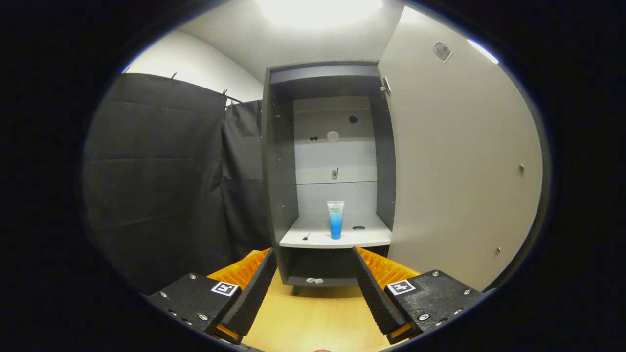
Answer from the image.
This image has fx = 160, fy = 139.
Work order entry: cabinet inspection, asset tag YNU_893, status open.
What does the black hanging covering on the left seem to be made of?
Dark fabric
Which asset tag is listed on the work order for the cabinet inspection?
YNU_893
What distance is the shelf at column 337, row 238 from the camera at? Reply in plain English.
The distance from the camera to the shelf at column 337, row 238 comes out to 452 millimetres.
Relative to the camera, is the cabinet at column 279, row 161 nearer than the spot at column 406, row 285?
no
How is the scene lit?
A bright light overhead lights the scene, with its glare washing out part of the ceiling.
Along the optical axis, what's the offset from the spot at column 382, row 112 to the spot at column 352, row 195? Reply in plain English.
The depth of the spot at column 352, row 195 exceeds that of the spot at column 382, row 112 by 206 millimetres.
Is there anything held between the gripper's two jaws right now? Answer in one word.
Nothing
